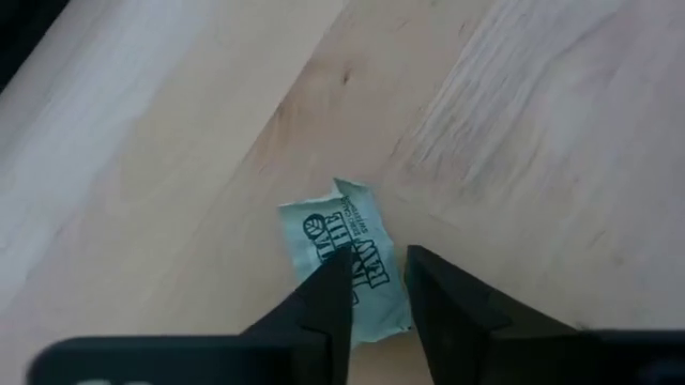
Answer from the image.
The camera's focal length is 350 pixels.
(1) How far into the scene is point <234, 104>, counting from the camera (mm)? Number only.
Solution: 97
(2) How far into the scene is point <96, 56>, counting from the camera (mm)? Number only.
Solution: 106
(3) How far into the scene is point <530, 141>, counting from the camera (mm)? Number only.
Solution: 86
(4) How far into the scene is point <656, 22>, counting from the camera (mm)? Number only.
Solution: 87
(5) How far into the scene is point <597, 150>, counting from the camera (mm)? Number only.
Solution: 84
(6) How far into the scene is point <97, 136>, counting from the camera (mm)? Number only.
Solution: 102
